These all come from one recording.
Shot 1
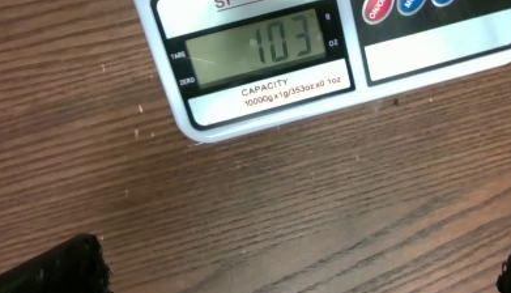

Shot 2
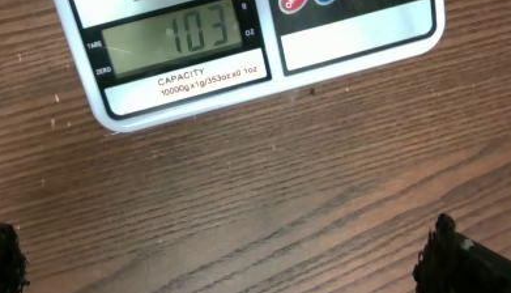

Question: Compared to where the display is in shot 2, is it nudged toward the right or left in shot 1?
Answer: right

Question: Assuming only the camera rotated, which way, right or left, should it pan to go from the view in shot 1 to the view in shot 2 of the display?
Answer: right

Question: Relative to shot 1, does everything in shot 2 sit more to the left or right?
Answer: left

